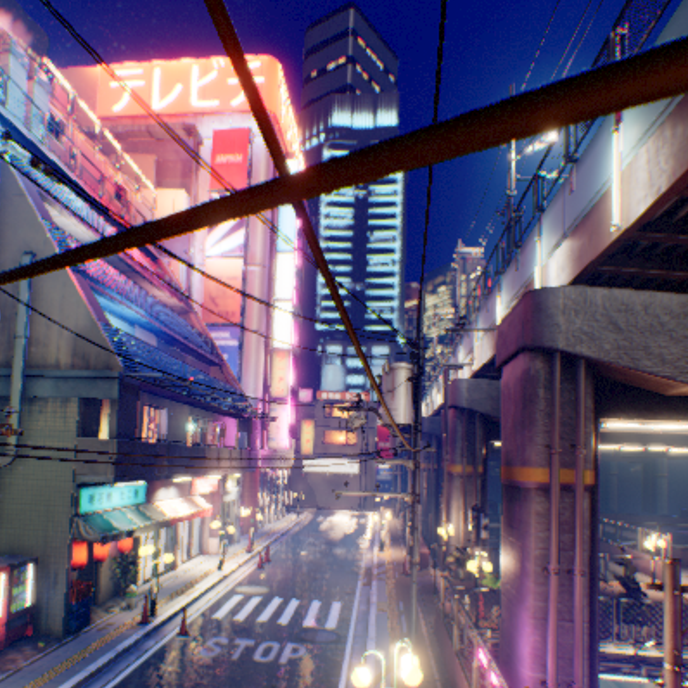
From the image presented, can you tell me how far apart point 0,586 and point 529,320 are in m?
14.5

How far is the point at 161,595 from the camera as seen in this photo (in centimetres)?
1823

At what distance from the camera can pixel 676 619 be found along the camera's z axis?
7.25 m

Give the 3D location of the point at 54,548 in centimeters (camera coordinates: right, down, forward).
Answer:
(-800, 566, 1407)

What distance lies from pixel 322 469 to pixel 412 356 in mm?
45926

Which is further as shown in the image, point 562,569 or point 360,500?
point 360,500

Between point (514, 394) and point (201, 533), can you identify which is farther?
point (201, 533)

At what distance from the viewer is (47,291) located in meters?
15.7

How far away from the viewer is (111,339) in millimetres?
15926

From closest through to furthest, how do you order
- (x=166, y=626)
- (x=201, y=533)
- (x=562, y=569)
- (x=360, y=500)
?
(x=562, y=569)
(x=166, y=626)
(x=201, y=533)
(x=360, y=500)

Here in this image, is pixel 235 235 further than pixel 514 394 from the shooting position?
Yes

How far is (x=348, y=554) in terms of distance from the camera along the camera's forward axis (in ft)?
98.8

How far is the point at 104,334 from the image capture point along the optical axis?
50.4 ft

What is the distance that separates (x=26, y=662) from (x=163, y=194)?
3062 centimetres

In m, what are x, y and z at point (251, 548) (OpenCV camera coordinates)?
(-4.95, 10.99, 27.95)

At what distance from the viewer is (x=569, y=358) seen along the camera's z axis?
1342 cm

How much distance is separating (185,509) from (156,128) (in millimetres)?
27521

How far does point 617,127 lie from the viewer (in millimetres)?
11001

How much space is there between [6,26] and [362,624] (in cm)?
7184

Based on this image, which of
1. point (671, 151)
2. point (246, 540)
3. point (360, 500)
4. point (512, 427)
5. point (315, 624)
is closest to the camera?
point (671, 151)

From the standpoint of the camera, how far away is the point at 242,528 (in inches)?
1349

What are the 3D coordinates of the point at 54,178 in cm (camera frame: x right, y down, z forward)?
(-435, -241, 840)

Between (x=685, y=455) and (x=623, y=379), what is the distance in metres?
41.4
